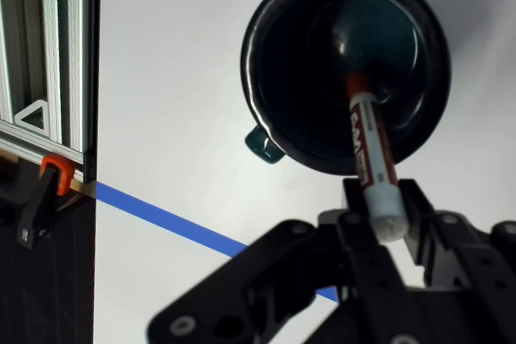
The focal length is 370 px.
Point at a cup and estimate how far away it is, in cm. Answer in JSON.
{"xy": [297, 144], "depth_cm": 20.4}
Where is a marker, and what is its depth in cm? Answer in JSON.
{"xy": [373, 139], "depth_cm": 18.1}
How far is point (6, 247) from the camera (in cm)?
187.1
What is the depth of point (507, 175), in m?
0.276
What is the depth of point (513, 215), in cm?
28.9
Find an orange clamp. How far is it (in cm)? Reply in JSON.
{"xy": [57, 173], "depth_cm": 36.9}
